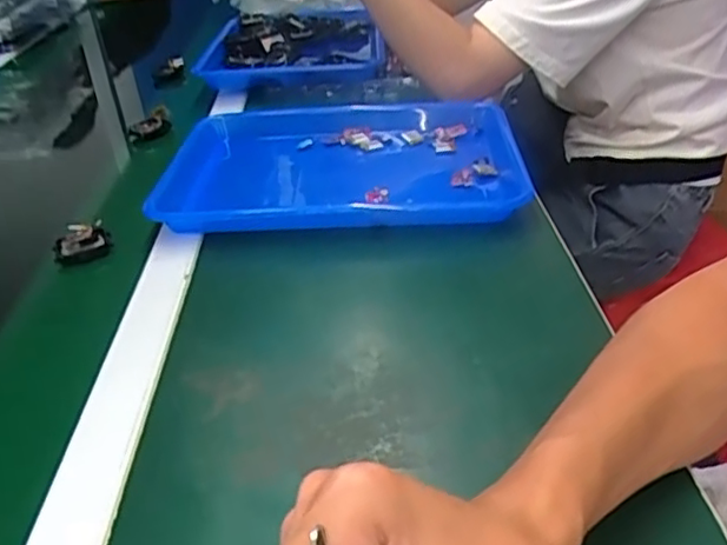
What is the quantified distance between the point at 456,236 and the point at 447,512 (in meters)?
0.36

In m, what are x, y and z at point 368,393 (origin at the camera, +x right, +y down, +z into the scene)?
(0.003, 0.074, 0.426)

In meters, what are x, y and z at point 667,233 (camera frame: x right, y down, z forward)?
(0.406, -0.052, 0.935)

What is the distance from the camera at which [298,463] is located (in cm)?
38.6

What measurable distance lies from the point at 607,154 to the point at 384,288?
1.670 ft

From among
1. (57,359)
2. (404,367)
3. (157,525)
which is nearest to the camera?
(157,525)

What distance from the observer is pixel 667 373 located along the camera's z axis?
346 mm

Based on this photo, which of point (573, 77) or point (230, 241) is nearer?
point (230, 241)

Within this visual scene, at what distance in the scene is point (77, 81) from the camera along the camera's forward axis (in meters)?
1.47

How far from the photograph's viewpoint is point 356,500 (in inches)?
8.47

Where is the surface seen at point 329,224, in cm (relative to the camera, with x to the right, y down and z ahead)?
(-2.9, -4.1, 58.9)

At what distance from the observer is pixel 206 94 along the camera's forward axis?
911 millimetres

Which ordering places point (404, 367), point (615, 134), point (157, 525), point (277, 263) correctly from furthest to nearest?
point (615, 134)
point (277, 263)
point (404, 367)
point (157, 525)

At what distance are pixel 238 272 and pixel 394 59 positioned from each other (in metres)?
0.48

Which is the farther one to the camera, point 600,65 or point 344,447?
point 600,65

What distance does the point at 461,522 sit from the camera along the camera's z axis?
0.24m

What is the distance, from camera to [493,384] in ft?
1.39

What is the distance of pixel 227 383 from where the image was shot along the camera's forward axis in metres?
0.44

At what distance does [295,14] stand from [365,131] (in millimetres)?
426

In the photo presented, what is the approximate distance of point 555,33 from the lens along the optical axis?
77.3 centimetres

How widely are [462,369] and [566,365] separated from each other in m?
0.06

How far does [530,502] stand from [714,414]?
0.471ft

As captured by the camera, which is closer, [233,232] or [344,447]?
[344,447]
